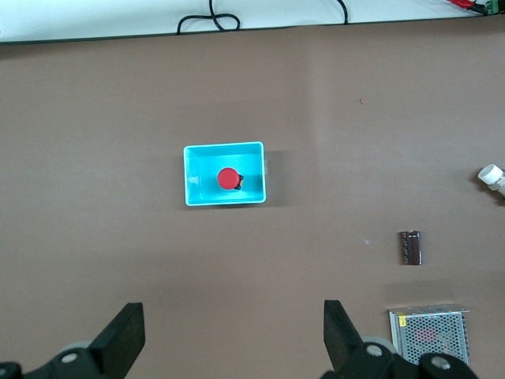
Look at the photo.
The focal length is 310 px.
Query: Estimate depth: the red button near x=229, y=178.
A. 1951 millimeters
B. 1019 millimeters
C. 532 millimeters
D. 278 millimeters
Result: C
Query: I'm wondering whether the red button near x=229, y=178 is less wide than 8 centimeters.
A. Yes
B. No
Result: A
